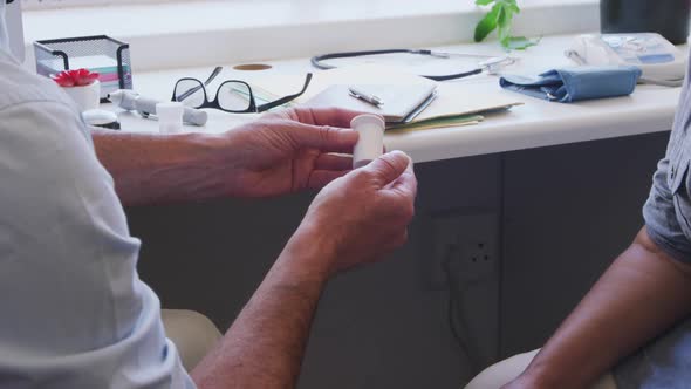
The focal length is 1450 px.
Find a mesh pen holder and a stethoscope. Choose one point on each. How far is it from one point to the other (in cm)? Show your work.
Mesh pen holder: at (88, 59), depth ≈ 179.6 cm
Stethoscope: at (480, 68), depth ≈ 189.7 cm
Difference in the image plane ≈ 49.5 cm
Depth difference = 189.7 - 179.6 = 10.1 cm
Distance = √(difference in the image plane² + depth difference²) = √(49.5² + 10.1²) = 50.5 cm
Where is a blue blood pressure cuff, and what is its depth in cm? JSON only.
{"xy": [576, 83], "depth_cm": 171.2}
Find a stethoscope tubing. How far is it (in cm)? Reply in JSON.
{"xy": [354, 54], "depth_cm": 201.8}
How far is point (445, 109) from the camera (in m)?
1.65
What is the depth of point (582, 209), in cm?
222.4
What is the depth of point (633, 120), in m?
1.68
